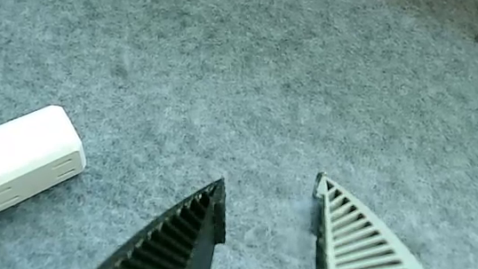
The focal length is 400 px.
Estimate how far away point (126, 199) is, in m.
0.168
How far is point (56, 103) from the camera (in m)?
0.176
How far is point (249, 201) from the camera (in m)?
0.184
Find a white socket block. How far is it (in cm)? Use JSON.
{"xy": [19, 160], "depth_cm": 13.8}
